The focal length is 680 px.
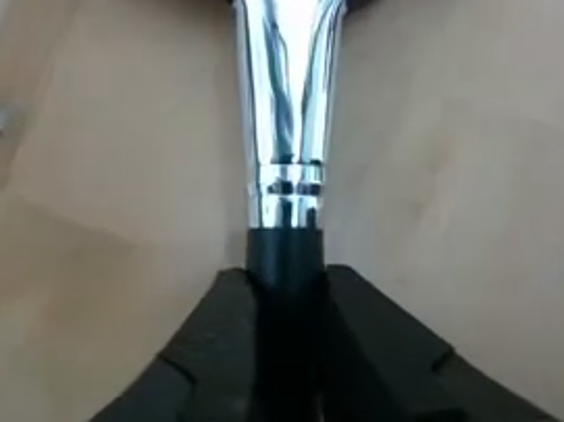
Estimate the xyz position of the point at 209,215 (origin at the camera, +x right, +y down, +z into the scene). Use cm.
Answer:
(-1.2, 0.1, 11.2)

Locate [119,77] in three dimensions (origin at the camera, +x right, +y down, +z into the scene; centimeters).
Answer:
(-2.7, -2.2, 11.0)

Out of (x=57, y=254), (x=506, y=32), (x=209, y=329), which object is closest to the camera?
(x=209, y=329)

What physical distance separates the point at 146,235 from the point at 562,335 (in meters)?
0.075

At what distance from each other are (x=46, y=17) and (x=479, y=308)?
3.52 inches

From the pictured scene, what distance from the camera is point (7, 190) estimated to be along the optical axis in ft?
0.345

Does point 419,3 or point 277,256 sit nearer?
point 277,256

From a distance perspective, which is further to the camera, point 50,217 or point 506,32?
point 506,32

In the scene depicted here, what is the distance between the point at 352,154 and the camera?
4.68 inches

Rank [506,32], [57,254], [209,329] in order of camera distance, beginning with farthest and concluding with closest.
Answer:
1. [506,32]
2. [57,254]
3. [209,329]

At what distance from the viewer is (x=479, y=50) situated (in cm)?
12.6

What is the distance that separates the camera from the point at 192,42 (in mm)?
114

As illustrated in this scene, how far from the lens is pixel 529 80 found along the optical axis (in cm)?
12.8

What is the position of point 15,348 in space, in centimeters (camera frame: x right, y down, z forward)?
(-4.2, 2.2, 10.4)

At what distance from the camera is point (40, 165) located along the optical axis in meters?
0.107

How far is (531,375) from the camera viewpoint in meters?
0.123

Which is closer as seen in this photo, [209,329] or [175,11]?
[209,329]

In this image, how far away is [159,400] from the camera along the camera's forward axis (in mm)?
65

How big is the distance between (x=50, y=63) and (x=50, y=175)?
0.062 ft

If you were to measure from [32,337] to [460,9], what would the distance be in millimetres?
95

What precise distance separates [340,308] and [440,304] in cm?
3.6

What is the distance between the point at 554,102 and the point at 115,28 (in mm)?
81

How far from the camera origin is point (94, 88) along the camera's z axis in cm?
10.9
